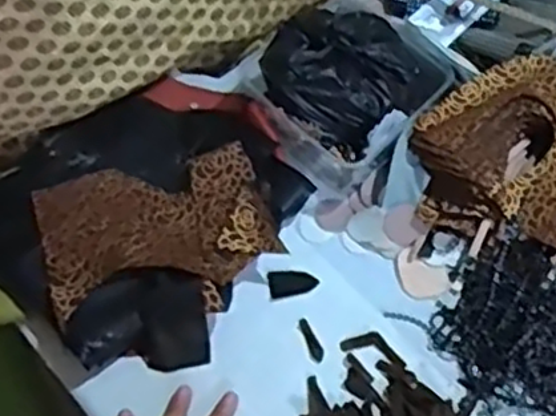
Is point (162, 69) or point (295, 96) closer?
point (295, 96)

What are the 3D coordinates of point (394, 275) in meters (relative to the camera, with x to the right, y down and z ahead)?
(0.105, 0.061, 0.734)

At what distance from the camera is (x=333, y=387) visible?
671 mm

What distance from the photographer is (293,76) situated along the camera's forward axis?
28.78 inches

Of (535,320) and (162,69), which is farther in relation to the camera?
(162,69)

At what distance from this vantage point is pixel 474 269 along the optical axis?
0.727 m

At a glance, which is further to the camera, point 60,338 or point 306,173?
point 306,173

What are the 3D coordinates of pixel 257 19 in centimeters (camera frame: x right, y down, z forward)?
(-2.2, -20.3, 86.6)

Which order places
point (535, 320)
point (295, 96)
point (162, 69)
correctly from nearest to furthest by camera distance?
point (535, 320) < point (295, 96) < point (162, 69)

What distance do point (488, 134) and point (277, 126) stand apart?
0.201 meters

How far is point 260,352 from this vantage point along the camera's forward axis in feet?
2.269

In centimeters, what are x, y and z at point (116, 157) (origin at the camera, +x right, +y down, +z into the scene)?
(-15.2, -4.9, 78.6)

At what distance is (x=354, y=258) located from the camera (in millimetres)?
741

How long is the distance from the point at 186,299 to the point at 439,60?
0.341 meters

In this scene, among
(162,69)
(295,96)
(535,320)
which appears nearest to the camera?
(535,320)

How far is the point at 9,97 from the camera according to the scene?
71.2 centimetres

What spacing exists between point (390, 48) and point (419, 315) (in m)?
0.259

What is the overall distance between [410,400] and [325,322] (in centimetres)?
10.0

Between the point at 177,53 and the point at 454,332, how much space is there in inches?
15.01

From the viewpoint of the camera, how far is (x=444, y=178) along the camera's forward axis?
729 millimetres

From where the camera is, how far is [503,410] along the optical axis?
2.174ft

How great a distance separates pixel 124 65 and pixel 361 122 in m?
0.230

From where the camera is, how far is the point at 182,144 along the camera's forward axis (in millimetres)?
786
